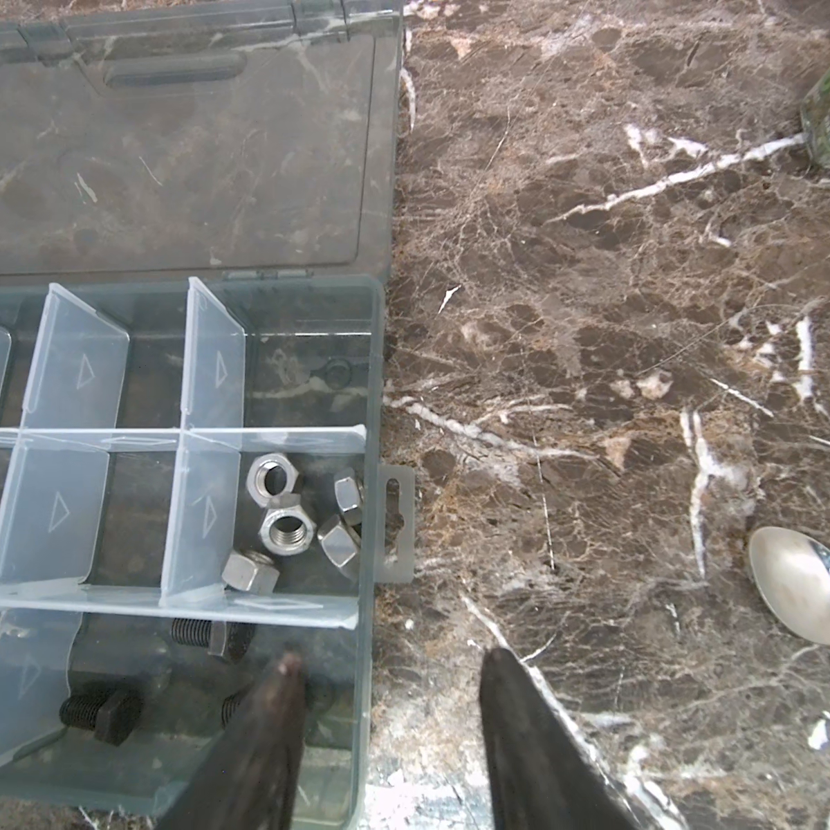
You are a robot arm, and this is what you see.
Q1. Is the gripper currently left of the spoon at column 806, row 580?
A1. yes

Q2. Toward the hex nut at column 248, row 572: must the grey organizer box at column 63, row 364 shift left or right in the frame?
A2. right

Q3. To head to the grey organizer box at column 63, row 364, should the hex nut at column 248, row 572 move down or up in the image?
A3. up

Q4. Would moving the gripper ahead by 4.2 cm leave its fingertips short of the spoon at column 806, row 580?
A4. yes

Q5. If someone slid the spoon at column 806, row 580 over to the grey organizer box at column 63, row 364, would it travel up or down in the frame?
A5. up

